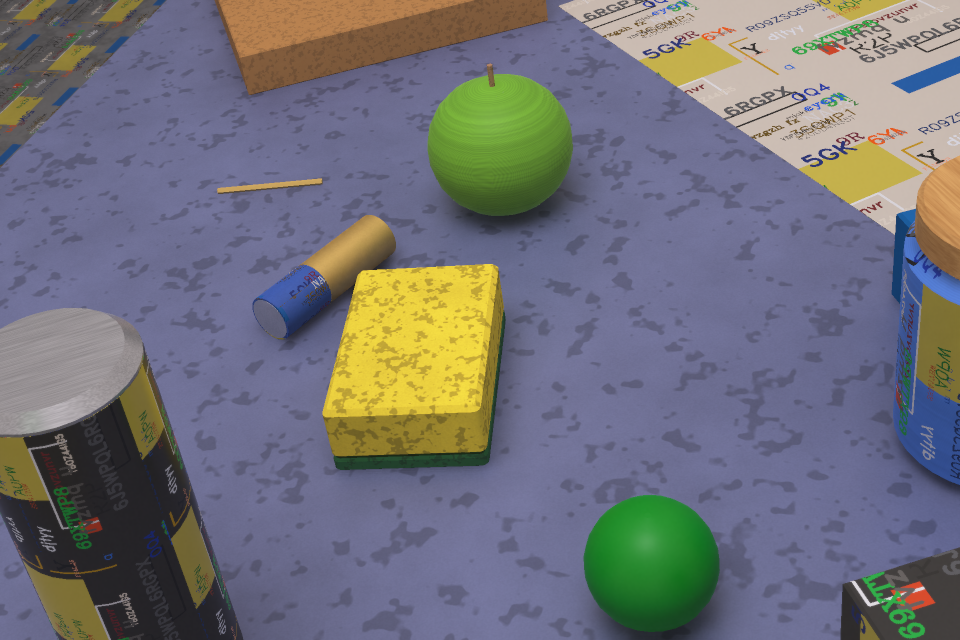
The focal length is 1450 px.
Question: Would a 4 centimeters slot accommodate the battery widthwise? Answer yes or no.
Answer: Yes

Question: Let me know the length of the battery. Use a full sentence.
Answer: At full length, the battery measures close to 7.3 centimeters.

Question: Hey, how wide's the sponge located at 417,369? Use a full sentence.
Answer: In reality, the sponge located at 417,369 is 6.5 centimeters wide.

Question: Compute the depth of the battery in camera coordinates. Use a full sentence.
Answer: The estimated depth of the battery from the camera is 61.4 centimeters.

